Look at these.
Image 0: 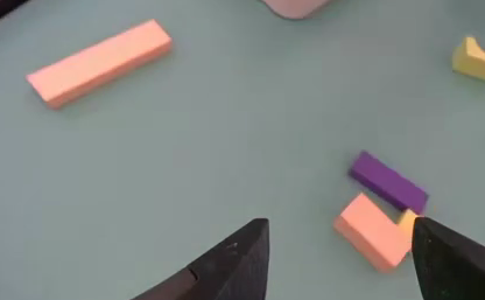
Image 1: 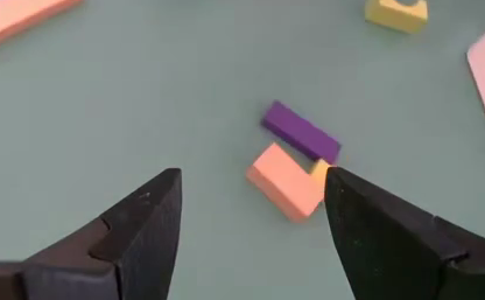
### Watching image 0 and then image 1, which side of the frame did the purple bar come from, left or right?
right

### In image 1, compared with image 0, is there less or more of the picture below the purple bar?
more

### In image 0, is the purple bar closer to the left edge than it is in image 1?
no

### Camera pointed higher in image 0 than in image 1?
yes

